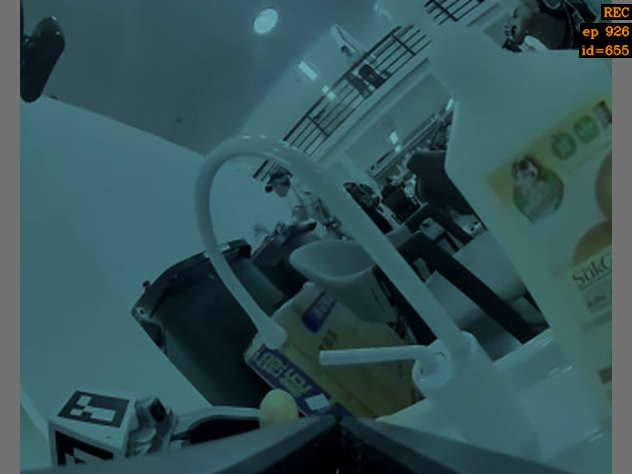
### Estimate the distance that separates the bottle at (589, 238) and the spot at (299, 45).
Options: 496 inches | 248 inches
248 inches

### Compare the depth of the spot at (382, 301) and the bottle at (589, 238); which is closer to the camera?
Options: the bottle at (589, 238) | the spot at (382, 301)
the bottle at (589, 238)

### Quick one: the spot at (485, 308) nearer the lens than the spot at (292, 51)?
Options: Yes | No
Yes

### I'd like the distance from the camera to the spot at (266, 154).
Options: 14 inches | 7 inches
7 inches

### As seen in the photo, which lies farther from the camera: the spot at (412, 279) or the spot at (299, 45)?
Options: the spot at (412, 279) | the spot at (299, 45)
the spot at (299, 45)

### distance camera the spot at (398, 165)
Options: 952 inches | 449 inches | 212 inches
212 inches

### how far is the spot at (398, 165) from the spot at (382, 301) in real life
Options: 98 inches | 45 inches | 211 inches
211 inches

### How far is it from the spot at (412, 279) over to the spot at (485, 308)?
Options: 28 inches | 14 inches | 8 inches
14 inches

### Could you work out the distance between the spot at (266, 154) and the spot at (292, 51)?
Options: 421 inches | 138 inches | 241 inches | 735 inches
241 inches

